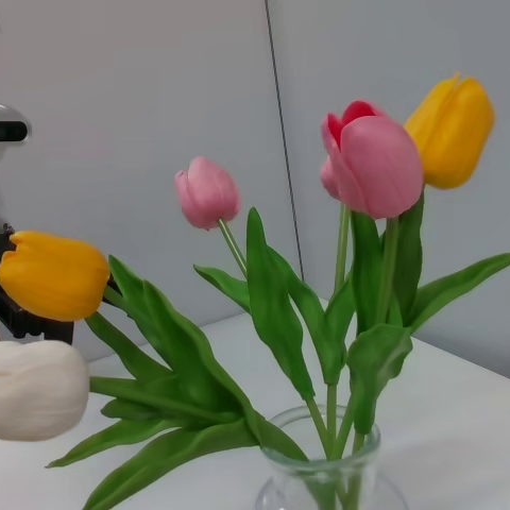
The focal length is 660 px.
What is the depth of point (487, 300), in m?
0.691
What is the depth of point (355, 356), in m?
0.287
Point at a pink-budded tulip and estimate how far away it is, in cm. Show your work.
Position in the image: (371, 170)
Endpoints: (371, 104), (371, 216)
Apparent size = 216 - 104 = 112 px
Real size: about 4.2 cm
Depth = focal length * real size / apparent size = 660 * 4.2 / 112 = 24.8 cm
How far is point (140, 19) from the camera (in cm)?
81.4
